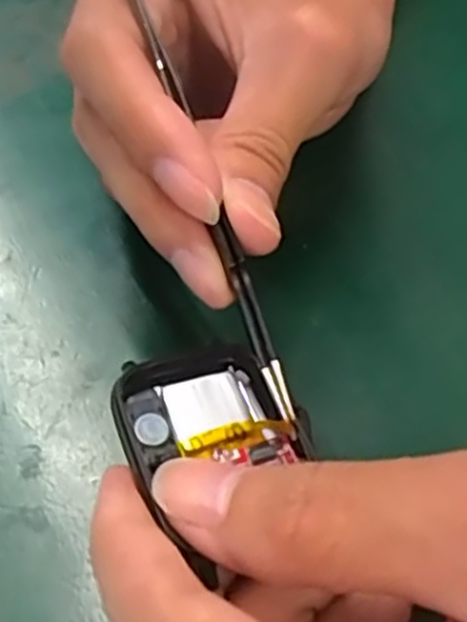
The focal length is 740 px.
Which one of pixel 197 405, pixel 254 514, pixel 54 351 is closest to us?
pixel 254 514

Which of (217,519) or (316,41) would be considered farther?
(316,41)

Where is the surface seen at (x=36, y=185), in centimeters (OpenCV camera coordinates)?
(-6.9, -4.4, 25.0)

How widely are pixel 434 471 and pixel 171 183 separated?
0.077 m

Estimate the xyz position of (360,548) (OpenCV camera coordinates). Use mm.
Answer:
(19, 36, 124)

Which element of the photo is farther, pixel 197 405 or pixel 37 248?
pixel 37 248

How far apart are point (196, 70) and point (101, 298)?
0.075 m

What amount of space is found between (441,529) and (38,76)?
0.785 feet

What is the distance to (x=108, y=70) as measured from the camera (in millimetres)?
160

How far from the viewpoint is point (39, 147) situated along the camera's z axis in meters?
0.262

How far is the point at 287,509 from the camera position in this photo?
5.22 inches

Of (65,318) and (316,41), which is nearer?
(316,41)

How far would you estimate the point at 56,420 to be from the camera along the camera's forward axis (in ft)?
0.647

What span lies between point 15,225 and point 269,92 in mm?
103

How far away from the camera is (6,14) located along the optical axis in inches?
12.36

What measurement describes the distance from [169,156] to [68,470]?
3.30 inches

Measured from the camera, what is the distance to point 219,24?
0.191m

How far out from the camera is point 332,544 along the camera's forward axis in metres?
0.127

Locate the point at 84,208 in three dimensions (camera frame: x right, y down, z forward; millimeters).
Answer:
(-50, -35, 244)

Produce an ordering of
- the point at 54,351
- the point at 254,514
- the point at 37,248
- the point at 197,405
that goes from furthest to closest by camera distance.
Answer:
the point at 37,248 → the point at 54,351 → the point at 197,405 → the point at 254,514

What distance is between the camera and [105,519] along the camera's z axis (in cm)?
14.2

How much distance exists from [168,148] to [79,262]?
0.083 metres

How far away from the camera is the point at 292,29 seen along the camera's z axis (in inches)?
7.07
